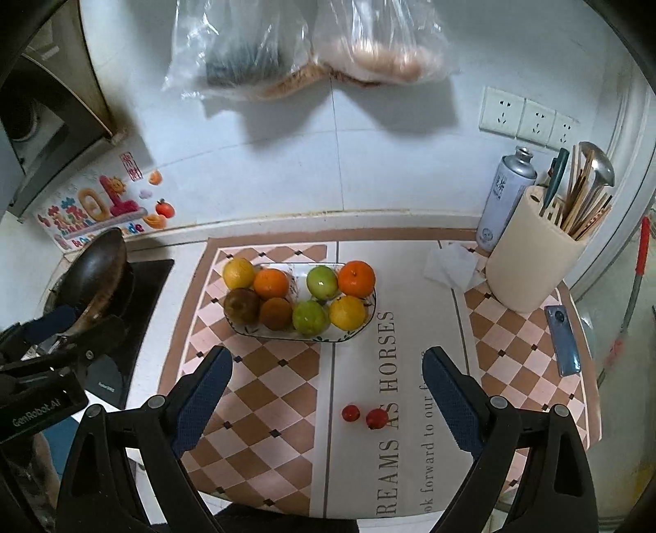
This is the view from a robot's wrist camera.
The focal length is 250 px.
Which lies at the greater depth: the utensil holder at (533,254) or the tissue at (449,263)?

the tissue

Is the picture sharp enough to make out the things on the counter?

Yes, the items on the counter are in clear focus.

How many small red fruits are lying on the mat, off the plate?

There are two small red fruits on the mat.

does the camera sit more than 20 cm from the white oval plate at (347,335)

yes

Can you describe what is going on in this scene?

This is a kitchen counter covered with a brown and white checkered mat, with a plate of assorted fruit near the wall. A pan sits on a stove to the left, and a container of utensils and a spray can stand to the right. Black gripper arms reach in from the bottom, and plastic bags hang above.

